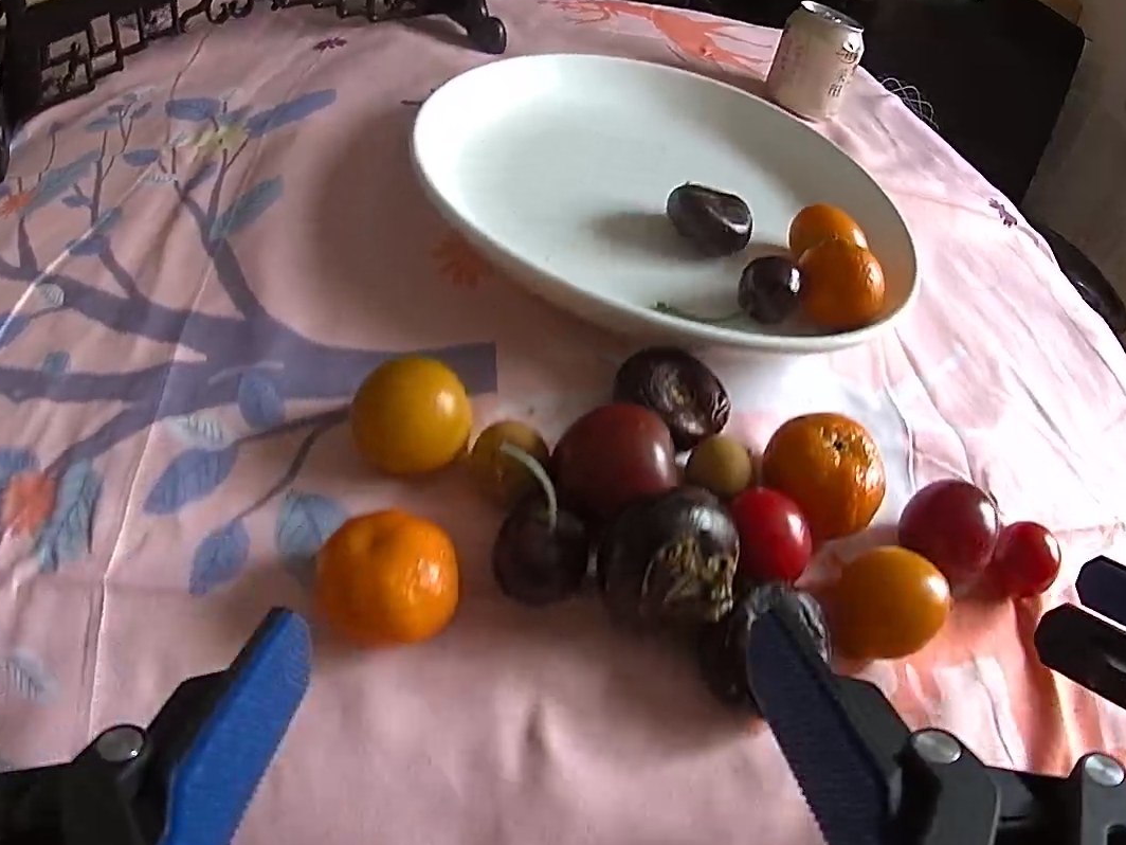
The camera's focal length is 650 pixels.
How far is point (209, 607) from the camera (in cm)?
16.9
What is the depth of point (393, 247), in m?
0.267
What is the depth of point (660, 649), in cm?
18.0
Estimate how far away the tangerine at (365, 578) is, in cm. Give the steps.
True size ≈ 3.8 cm
Endpoints: (313, 578), (460, 578)
Size in pixels = 460 − 313 = 147 px
Distance from the camera = focal length × true size ÷ size in pixels = 650 × 3.8 ÷ 147 = 16.8 cm
